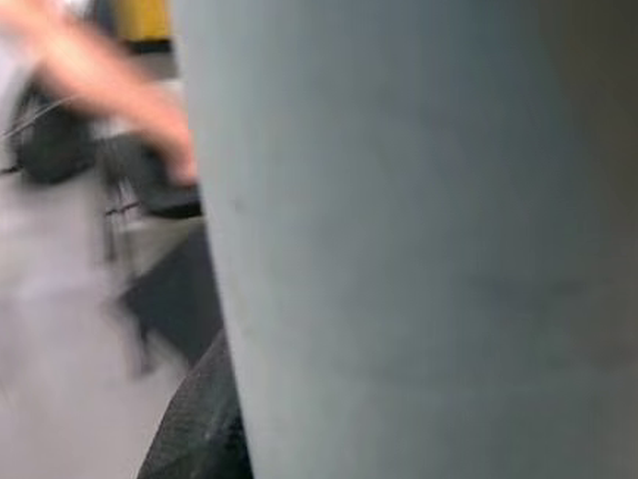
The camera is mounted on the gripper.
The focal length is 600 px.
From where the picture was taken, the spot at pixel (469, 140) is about 0.042 m away.
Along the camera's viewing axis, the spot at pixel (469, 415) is 0.053 m out.
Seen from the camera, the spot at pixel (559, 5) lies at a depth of 0.036 m.
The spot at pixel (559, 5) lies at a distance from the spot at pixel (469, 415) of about 0.035 m.
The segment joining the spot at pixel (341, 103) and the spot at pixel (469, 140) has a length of 0.010 m.
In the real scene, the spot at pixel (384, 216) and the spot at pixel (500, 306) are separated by 0.012 m, point to point.
